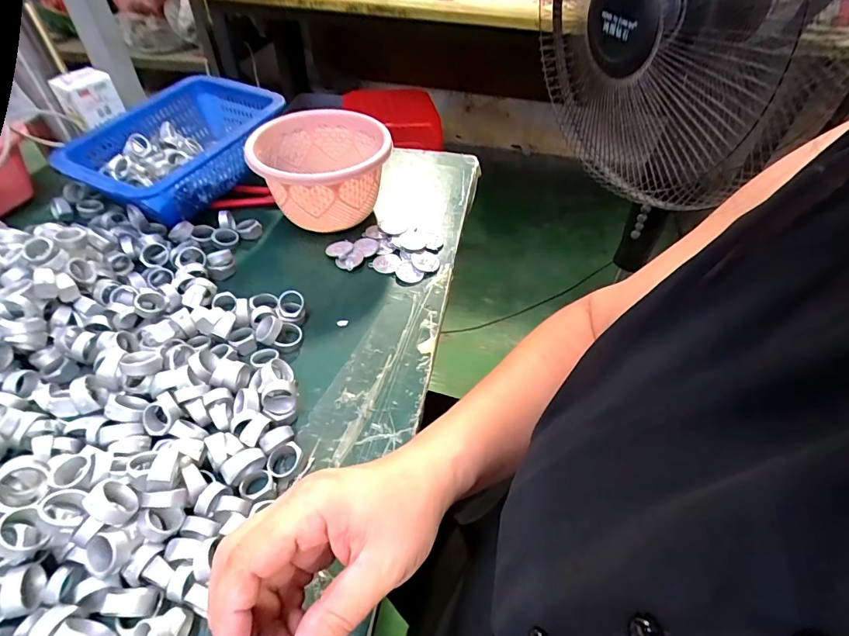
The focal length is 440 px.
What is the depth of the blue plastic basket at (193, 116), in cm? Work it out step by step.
Opposite edges: (103, 193), (281, 95)
True span: about 23.6 cm
Apparent span = sqrt((281 - 103)^2 + (193 - 95)^2) = 203 px
Depth = focal length * true span / apparent span = 440 * 23.6 / 203 = 51.2 cm
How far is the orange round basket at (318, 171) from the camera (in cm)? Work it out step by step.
Opposite edges: (243, 150), (392, 150)
True span: about 16.5 cm
Apparent span = 392 - 243 = 149 px
Depth = focal length * true span / apparent span = 440 * 16.5 / 149 = 48.7 cm
